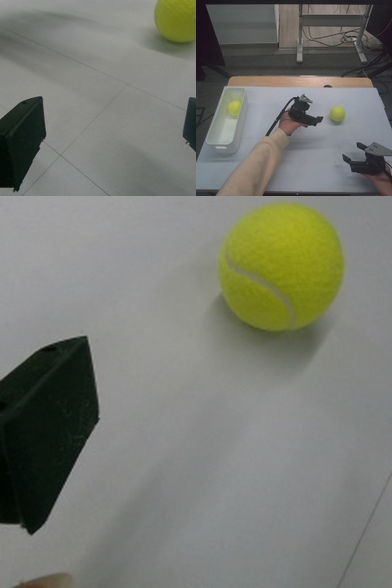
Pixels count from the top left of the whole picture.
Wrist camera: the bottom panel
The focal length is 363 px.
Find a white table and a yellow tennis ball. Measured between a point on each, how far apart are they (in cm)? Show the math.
White table: at (145, 288), depth ≈ 21.6 cm
Yellow tennis ball: at (281, 265), depth ≈ 16.9 cm
Difference across the image ≈ 7.3 cm
Depth difference = 21.6 - 16.9 = 4.7 cm
Straight-line distance = √(difference across the image² + depth difference²) = √(7.3² + 4.7²) = 8.7 cm
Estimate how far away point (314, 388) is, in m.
0.202
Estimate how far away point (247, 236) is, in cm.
17.4
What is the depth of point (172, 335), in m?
0.202
